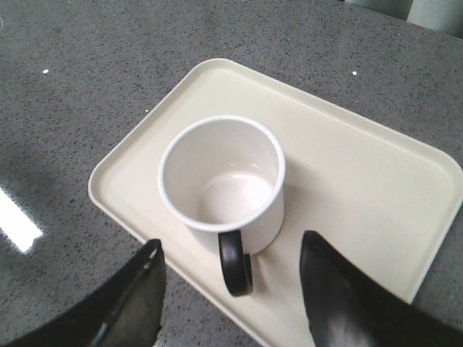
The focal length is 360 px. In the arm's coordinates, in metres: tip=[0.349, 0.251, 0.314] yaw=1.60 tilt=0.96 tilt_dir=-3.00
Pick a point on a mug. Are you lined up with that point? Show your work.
Mug: at (221, 176)
Going straight down, the gripper lands at: (281, 343)
Error right in the image ≈ -0.045 m
Error up in the image ≈ 0.148 m
Image right, in the arm's axes = (cos(yaw), sin(yaw)) = (cos(1.60), sin(1.60)) = (-0.029, 1.000)
Image up, in the arm's axes = (-sin(yaw), cos(yaw)) = (-1.000, -0.029)
Move = error right · image right + error up · image up = -0.045 · (-0.029, 1.000) + 0.148 · (-1.000, -0.029) = (-0.147, -0.049) m
Goal = tip + move = (0.349, 0.251) + (-0.147, -0.049) = (0.202, 0.202) m
Distance to move = √((-0.147)² + (-0.049)²) = 0.155 m
Lined up (within 0.02 m)? 0.155 ≥ 0.02, so no
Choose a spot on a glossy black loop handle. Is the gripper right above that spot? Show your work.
Glossy black loop handle: at (236, 270)
Going straight down, the gripper lands at: (281, 343)
Error right in the image ≈ -0.021 m
Error up in the image ≈ 0.036 m
Image right, in the arm's axes = (cos(yaw), sin(yaw)) = (cos(1.60), sin(1.60)) = (-0.029, 1.000)
Image up, in the arm's axes = (-sin(yaw), cos(yaw)) = (-1.000, -0.029)
Move = error right · image right + error up · image up = -0.021 · (-0.029, 1.000) + 0.036 · (-1.000, -0.029) = (-0.035, -0.022) m
Goal = tip + move = (0.349, 0.251) + (-0.035, -0.022) = (0.314, 0.229) m
Distance to move = √((-0.035)² + (-0.022)²) = 0.041 m
Lined up (within 0.02 m)? 0.041 ≥ 0.02, so no
